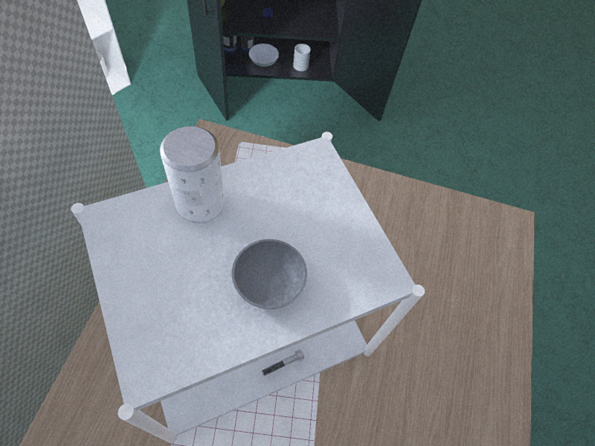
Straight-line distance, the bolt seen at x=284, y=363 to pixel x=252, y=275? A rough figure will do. Around 290mm.
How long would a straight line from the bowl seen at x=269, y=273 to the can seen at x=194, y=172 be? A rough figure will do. Around 159mm, point to point.
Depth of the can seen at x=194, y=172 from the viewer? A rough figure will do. The can seen at x=194, y=172 sits about 505mm away.
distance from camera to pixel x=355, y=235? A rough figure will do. Estimated at 613mm.
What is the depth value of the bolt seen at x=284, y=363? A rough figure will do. It's 792mm away.
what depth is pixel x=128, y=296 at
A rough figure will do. It's roughly 546mm from the lens.
